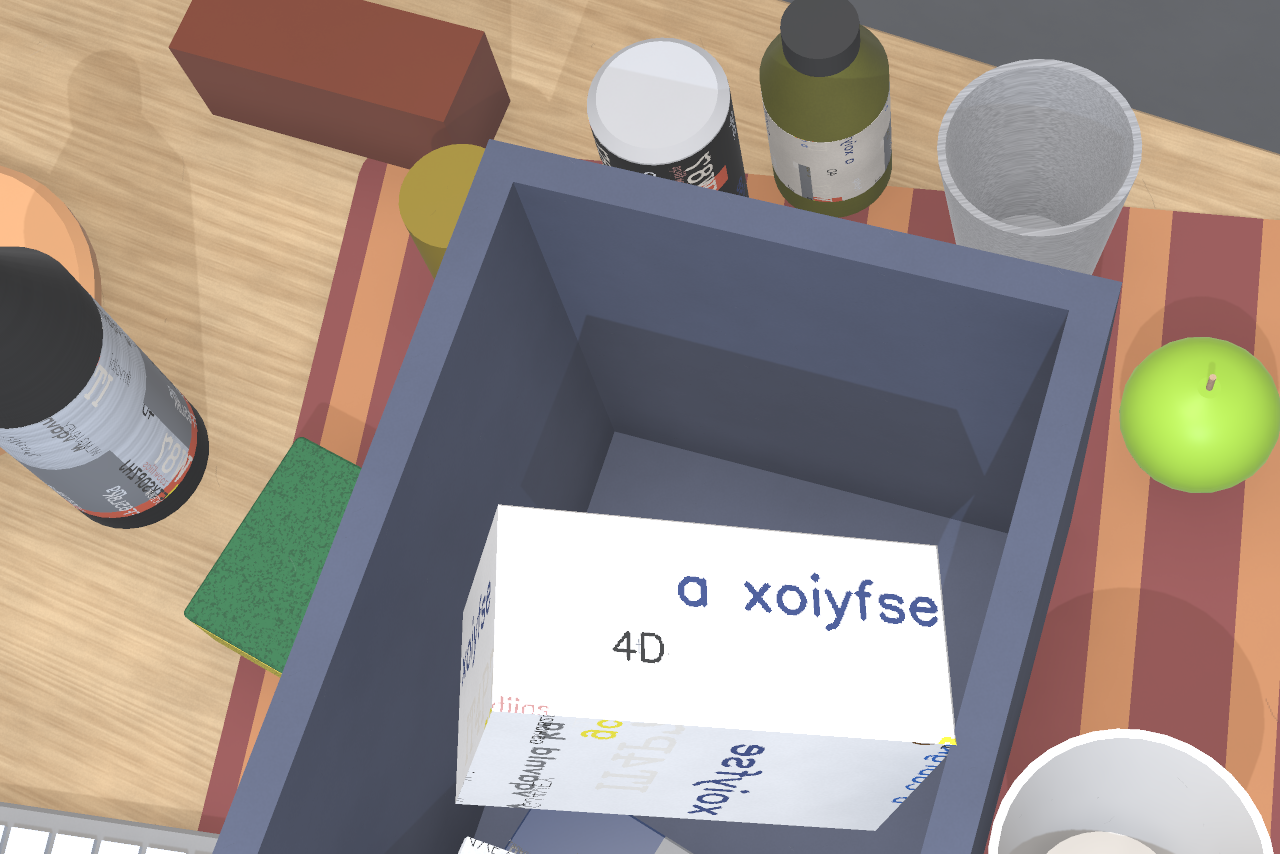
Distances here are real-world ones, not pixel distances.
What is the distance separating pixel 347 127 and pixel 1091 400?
15.98 inches

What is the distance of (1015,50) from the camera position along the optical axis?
138.7cm

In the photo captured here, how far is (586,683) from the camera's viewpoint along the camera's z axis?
20.40 inches

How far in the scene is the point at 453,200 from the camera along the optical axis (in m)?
0.77

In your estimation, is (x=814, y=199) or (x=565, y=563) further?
(x=814, y=199)

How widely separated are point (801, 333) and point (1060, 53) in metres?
0.78

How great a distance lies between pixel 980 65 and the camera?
86.0cm

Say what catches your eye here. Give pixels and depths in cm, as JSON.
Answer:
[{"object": "block", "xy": [344, 74], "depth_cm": 83.2}, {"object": "box", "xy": [700, 671], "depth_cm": 52.7}]

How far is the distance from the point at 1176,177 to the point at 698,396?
23.9 cm

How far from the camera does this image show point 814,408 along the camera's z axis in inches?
28.20

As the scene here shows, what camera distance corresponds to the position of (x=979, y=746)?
0.53 metres

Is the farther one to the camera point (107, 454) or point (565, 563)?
point (107, 454)

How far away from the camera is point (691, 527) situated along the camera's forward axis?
549 mm

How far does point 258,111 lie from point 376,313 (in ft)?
0.36

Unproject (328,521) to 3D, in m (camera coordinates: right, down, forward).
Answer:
(-0.123, 0.037, 0.781)

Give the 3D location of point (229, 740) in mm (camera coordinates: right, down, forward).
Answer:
(-165, 126, 792)

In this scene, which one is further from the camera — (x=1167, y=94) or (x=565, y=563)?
(x=1167, y=94)

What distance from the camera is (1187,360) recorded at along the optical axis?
74.0 cm
